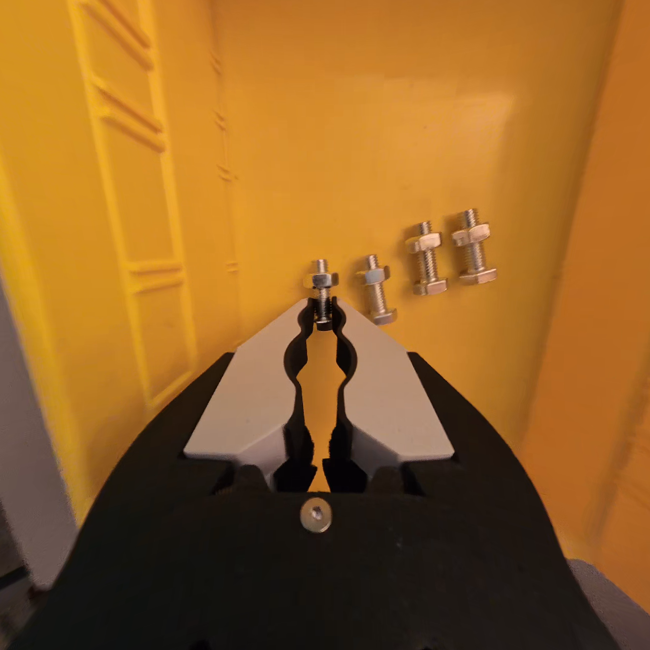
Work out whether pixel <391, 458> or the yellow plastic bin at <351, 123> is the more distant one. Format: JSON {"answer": "yellow plastic bin at <351, 123>"}
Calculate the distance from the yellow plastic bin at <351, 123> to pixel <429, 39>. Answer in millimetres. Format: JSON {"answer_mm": 48}
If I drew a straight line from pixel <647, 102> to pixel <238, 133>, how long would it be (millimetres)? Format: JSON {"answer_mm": 180}
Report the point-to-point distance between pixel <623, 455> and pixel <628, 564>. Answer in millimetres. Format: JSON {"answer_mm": 49}
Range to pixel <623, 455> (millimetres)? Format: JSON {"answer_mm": 125}
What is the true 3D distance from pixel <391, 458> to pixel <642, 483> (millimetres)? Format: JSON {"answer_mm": 139}
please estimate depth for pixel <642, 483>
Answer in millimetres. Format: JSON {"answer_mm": 118}
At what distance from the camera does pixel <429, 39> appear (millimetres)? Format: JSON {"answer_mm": 126}
